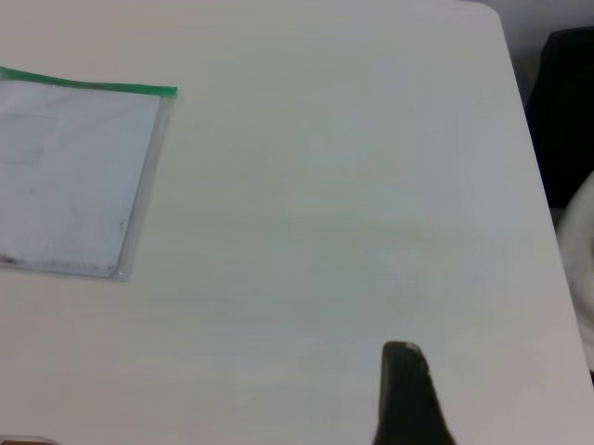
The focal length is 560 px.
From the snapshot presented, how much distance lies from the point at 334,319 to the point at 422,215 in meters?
0.147

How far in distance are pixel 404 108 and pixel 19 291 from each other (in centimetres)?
43.3

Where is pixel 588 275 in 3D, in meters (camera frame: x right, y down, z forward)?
(0.337, 0.055, 0.648)

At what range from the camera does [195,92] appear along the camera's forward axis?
24.71 inches

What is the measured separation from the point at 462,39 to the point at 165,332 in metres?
0.506

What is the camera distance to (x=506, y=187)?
58.9cm

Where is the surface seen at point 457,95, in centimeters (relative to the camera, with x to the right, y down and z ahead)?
(19.0, -15.2, 65.4)

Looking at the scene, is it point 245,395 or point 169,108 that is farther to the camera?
point 169,108

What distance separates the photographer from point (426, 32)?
2.320 feet

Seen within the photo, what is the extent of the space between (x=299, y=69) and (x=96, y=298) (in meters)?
0.346

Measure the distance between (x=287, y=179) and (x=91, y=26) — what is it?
31.2 cm

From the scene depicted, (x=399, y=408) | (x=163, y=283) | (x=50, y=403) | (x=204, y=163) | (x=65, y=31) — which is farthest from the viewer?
(x=65, y=31)

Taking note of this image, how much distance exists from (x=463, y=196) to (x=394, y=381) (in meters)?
0.504

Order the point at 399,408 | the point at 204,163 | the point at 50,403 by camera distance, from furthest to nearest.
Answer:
the point at 204,163
the point at 50,403
the point at 399,408

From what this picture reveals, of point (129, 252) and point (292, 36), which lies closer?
point (129, 252)

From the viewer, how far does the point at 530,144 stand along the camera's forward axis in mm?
623

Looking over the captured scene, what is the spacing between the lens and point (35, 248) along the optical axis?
20.18 inches

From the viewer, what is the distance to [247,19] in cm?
69.6

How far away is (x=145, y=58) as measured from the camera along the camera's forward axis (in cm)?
64.8

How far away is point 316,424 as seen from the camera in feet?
1.483

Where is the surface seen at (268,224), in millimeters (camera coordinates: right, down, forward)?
(-23, -2, 546)

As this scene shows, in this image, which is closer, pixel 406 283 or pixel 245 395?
pixel 245 395

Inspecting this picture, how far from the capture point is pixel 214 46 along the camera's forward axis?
66.7 centimetres
